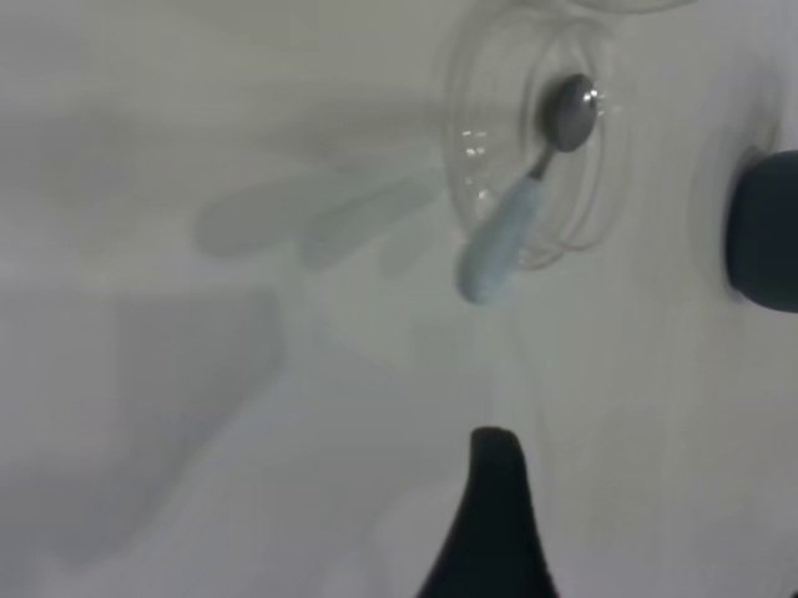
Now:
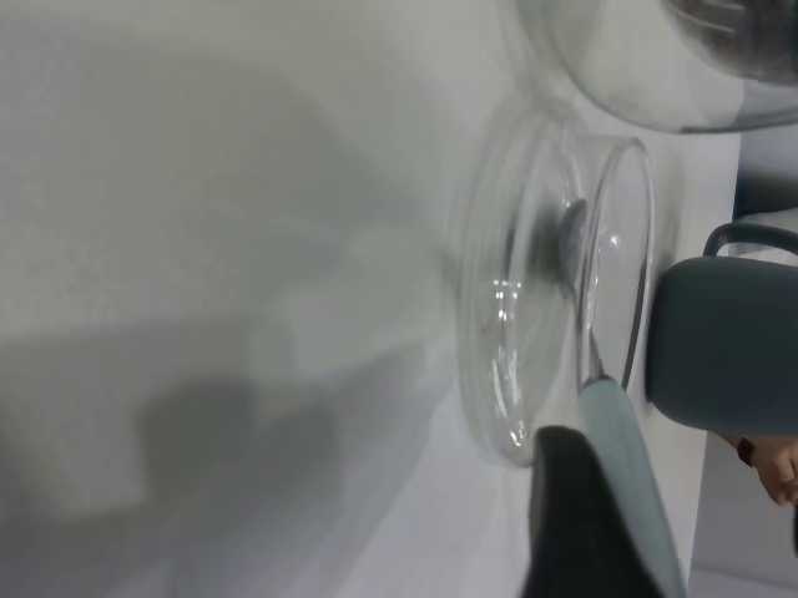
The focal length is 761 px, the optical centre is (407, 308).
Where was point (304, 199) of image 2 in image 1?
[324, 65]
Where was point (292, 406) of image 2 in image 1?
[322, 190]
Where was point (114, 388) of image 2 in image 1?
[212, 151]
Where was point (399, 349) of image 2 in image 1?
[408, 173]
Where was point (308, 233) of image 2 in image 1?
[328, 86]
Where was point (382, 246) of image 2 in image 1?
[387, 101]
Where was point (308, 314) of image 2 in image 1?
[331, 136]
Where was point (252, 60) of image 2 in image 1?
out of view
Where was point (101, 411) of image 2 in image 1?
[206, 161]
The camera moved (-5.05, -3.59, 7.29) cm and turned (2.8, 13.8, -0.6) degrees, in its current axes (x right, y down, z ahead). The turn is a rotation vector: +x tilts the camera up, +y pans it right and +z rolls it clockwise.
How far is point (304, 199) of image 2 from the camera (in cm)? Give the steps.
In image 1: (324, 65)
Lens distortion: small
With the camera's turn undone = (324, 65) rotated by (-2.8, -13.8, 0.6) degrees = (135, 91)
Parallax in x = 135 - 304 = -169 px
Pixels from centre = 135 - 407 = -272 px
Depth = (focal length * move right - pixels from centre * move ahead) / parallax = (761 * (-5.05) - (-272) * 7.29) / (-169) = (-3843.05 - (-1982.88)) / (-169) = -1860.17 / (-169) = 11.0 cm
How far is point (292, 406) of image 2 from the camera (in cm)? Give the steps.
In image 1: (322, 190)
Lens distortion: small
With the camera's turn undone = (322, 190) rotated by (-2.8, -13.8, 0.6) degrees = (130, 220)
Parallax in y = 220 - 406 = -186 px
Pixels from centre = 220 - 308 = -88 px
Depth = (focal length * move down - pixels from centre * move ahead) / parallax = (761 * (-3.59) - (-88) * 7.29) / (-186) = (-2731.99 - (-641.52)) / (-186) = -2090.47 / (-186) = 11.2 cm
